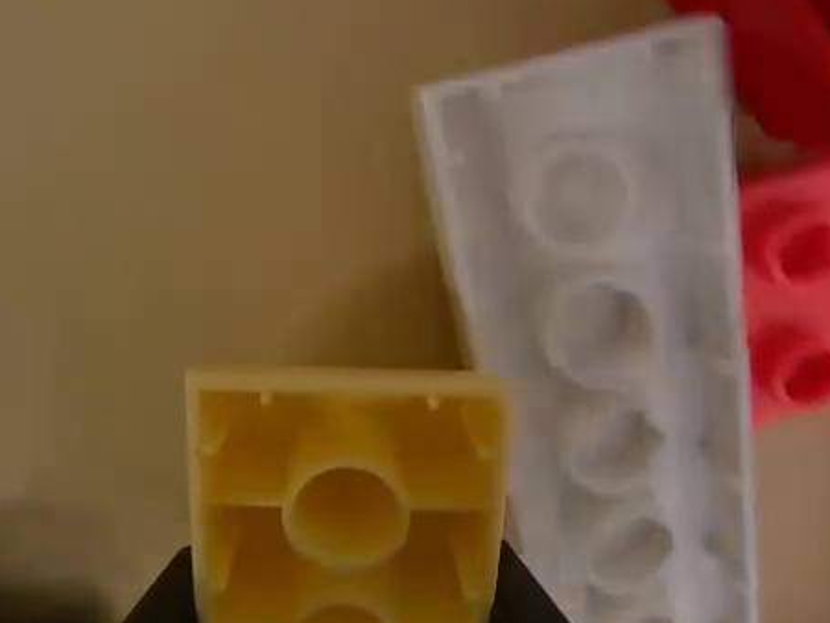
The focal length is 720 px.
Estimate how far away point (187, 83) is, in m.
0.090
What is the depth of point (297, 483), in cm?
6.8
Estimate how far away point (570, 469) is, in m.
0.094
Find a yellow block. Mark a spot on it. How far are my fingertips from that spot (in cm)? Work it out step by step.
Where the fingertips would meet: pixel (340, 586), depth ≈ 9.5 cm
Yellow block: pixel (349, 587), depth ≈ 7.1 cm
Forward = object depth - fingertip depth = 7.1 - 9.5 = -2.4 cm
Right of the fingertips ≈ 0.1 cm
Down from the fingertips ≈ -0.9 cm
Straight-line distance = sqrt(forward^2 + right^2 + down^2) = sqrt((-2.4)^2 + 0.1^2 + (-0.9)^2) = 2.6 cm
